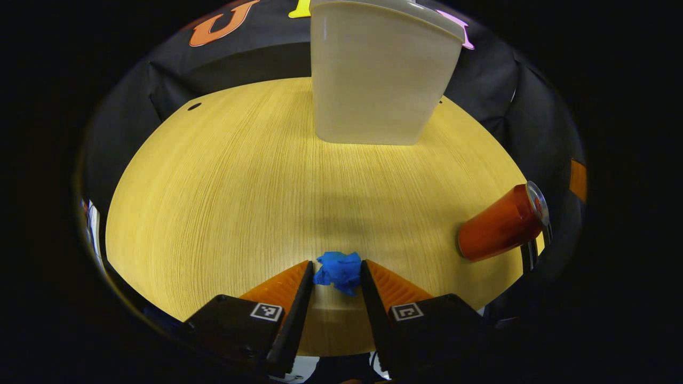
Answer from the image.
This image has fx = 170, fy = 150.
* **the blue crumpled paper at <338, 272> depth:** 135 millimeters
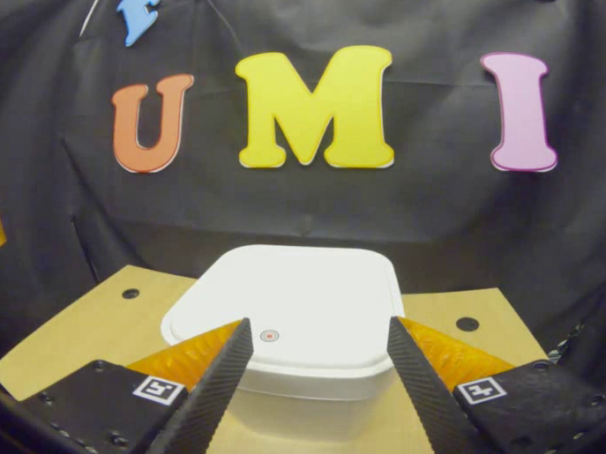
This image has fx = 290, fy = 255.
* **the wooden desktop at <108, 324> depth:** 524 millimeters
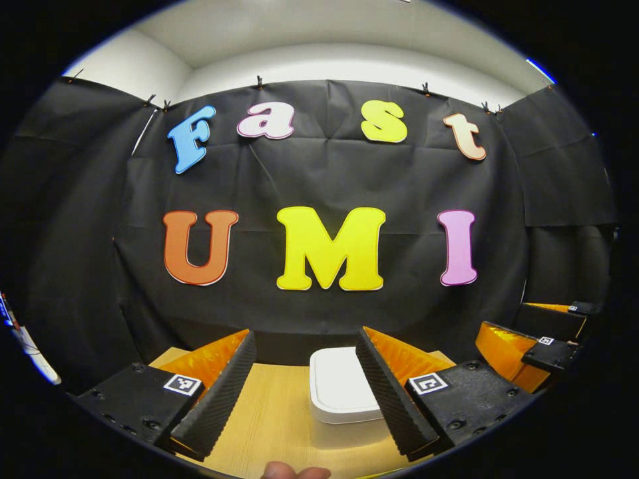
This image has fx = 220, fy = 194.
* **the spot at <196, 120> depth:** 610 millimeters
